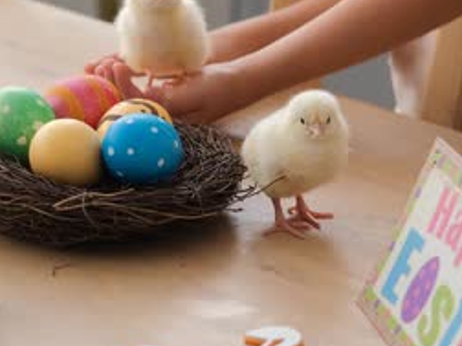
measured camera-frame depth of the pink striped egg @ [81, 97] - 4.8 feet
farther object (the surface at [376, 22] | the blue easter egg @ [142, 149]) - the surface at [376, 22]
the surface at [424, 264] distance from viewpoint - 3.9 feet
